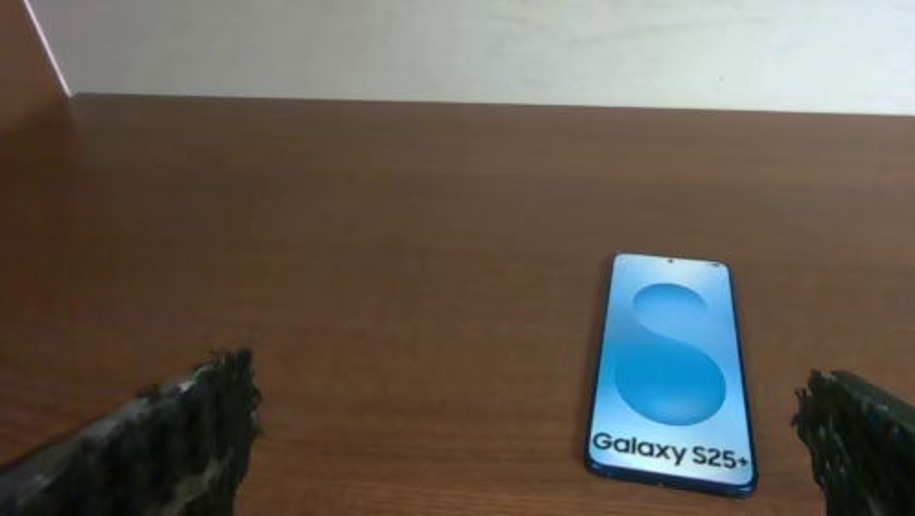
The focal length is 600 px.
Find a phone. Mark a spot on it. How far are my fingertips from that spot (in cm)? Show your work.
Where the fingertips would meet: pixel (533, 397), depth ≈ 9.5 cm
Phone: pixel (669, 421), depth ≈ 28.5 cm
Forward = object depth - fingertip depth = 28.5 - 9.5 = 19.0 cm
Right of the fingertips ≈ 6.3 cm
Down from the fingertips ≈ 7.9 cm
Total distance = √(forward² + right² + down²) = √(19.0² + 6.3² + 7.9²) = 21.5 cm
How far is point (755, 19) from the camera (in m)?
0.572
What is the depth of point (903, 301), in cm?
36.3
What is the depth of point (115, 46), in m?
0.637
